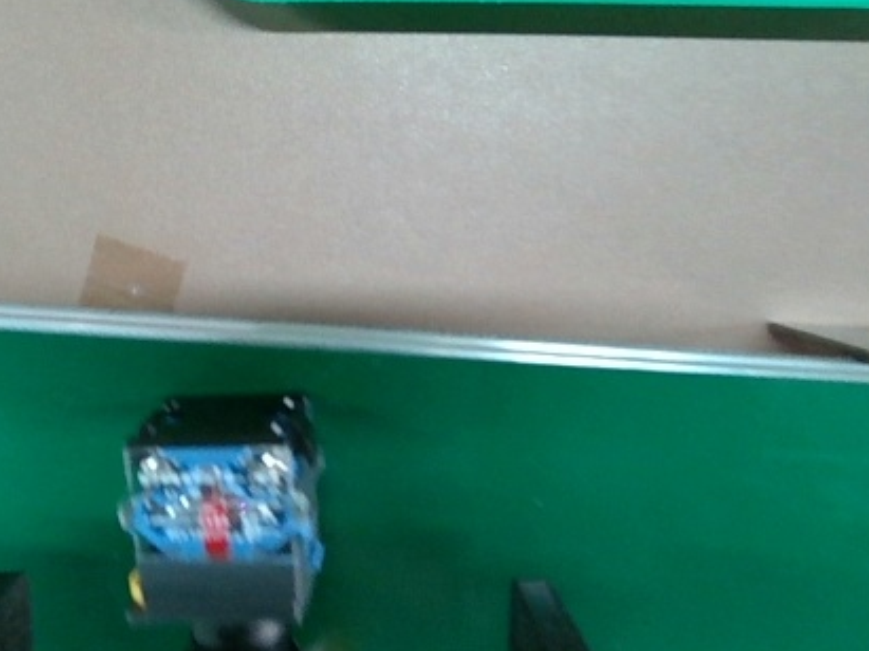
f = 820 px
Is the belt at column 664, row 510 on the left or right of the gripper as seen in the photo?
right

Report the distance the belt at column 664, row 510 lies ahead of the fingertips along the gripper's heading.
1.1 centimeters

